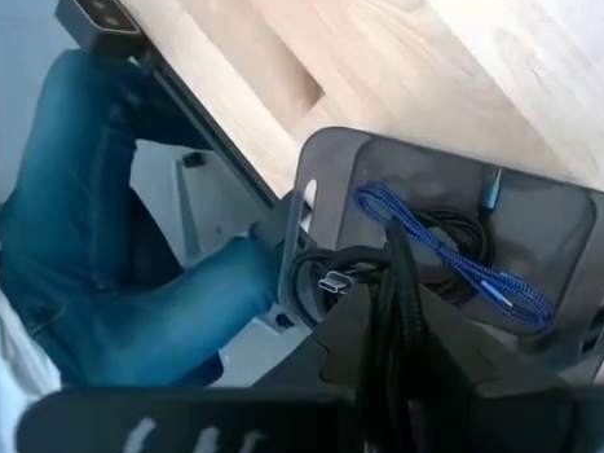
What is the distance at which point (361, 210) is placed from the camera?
33.0 cm

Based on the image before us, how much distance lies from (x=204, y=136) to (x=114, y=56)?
0.10m

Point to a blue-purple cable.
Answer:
(453, 254)

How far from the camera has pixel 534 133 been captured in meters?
0.27

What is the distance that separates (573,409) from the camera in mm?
34

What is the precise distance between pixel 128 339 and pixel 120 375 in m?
0.07

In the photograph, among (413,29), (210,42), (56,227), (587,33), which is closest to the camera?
(587,33)

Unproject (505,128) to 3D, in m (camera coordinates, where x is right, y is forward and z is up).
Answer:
(0.138, 0.274, 0.067)

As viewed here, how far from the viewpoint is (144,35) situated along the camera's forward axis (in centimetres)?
37.7

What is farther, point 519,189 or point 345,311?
point 519,189

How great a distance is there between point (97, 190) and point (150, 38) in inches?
18.53

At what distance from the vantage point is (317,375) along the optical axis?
0.06 metres

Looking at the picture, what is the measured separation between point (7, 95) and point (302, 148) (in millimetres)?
1870

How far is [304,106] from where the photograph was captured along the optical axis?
1.101 ft

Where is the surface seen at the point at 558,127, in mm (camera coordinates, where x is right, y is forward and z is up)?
(167, 259, 65)

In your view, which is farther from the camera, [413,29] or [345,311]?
[413,29]

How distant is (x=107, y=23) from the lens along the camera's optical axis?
1.152ft

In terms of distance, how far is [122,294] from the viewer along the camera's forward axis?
2.542ft
